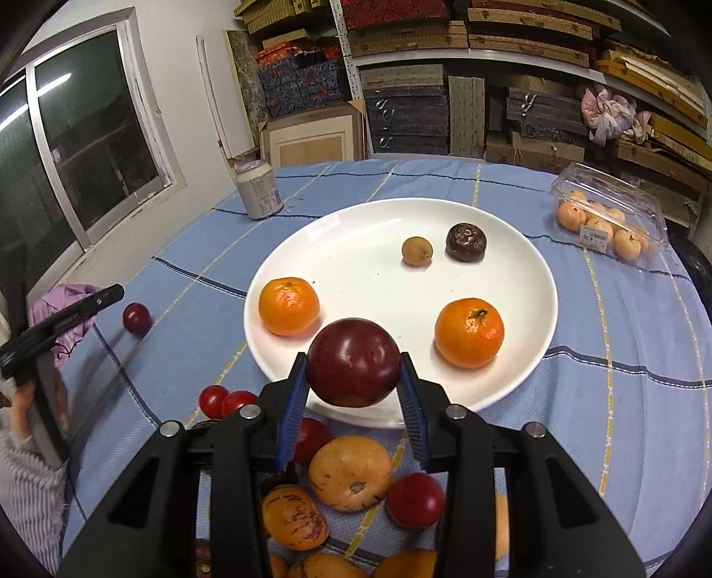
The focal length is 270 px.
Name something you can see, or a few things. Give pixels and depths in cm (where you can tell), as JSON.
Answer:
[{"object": "dark red plum", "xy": [354, 363], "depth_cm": 10.2}, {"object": "white jar", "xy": [258, 189], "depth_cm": 38.9}, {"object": "purple cloth", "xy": [67, 303]}, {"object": "small brown fruit", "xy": [417, 251], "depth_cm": 24.2}, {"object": "white plate", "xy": [356, 267], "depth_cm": 27.2}, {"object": "dark wrinkled fruit", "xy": [466, 242], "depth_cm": 23.8}]

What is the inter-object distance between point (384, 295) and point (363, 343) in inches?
5.27

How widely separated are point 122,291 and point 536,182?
61.6 centimetres

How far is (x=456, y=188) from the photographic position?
38.6 centimetres

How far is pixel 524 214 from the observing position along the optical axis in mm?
307

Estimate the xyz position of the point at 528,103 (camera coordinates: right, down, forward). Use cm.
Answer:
(72.8, -78.0, 74.2)

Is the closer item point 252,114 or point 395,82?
point 395,82

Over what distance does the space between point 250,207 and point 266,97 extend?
4.584ft

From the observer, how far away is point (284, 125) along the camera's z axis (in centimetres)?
125.0

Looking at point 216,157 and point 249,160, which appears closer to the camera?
point 216,157

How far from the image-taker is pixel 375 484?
0.373ft

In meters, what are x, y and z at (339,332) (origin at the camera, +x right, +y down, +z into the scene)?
(-0.005, 0.016, 0.111)

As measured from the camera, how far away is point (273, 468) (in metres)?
0.06

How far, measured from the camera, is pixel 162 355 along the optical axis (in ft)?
0.78

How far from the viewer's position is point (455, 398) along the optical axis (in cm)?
14.8

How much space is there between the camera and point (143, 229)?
1.01m

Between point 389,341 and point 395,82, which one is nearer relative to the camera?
point 389,341

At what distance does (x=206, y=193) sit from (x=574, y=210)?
151.3 cm
